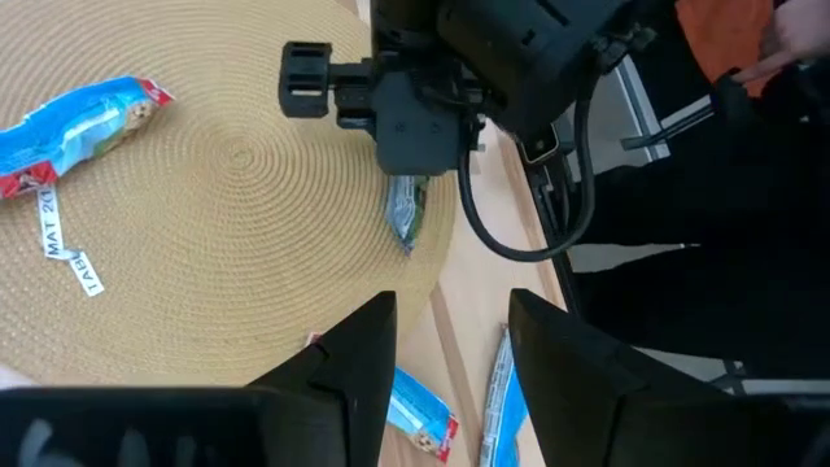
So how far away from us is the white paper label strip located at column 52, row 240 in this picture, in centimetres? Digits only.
26.3
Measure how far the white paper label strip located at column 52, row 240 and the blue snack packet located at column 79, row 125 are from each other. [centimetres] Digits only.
7.6
